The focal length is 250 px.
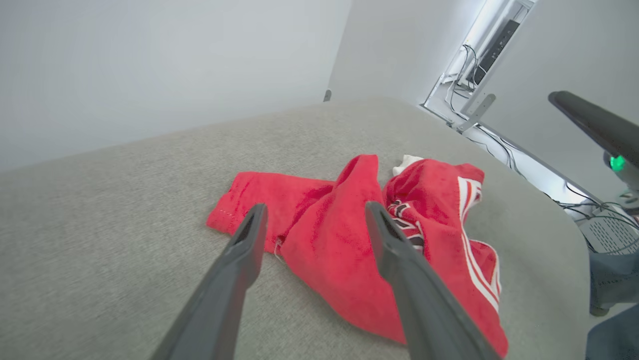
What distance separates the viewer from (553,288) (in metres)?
0.28

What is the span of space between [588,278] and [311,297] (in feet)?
1.29

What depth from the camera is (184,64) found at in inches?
14.83

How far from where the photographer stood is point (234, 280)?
0.07 m

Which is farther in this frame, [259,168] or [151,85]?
[151,85]

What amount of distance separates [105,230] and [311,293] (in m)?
0.18

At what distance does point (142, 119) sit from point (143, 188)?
206 millimetres

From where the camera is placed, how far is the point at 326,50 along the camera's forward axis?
548 millimetres

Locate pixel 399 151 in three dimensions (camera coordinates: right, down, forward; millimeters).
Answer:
(129, -34, 392)

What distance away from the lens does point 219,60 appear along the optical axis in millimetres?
409

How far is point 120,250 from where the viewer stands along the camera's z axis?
0.613 feet

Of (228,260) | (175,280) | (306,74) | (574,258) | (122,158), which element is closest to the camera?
(228,260)

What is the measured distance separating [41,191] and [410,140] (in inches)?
18.72

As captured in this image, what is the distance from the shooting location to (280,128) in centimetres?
37.4

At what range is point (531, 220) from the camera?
0.35 metres

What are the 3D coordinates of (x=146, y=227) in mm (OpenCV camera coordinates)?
(-145, 46, 206)

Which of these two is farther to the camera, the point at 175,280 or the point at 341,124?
the point at 341,124

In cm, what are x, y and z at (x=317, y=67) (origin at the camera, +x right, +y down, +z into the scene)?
(-0.1, -24.1, 56.3)

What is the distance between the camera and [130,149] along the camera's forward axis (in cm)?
27.2

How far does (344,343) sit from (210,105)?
426 mm

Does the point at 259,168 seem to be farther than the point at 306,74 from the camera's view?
No

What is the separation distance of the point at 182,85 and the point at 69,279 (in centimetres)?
31.8

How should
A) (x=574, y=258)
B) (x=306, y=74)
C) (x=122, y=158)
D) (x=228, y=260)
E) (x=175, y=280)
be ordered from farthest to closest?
1. (x=306, y=74)
2. (x=574, y=258)
3. (x=122, y=158)
4. (x=175, y=280)
5. (x=228, y=260)
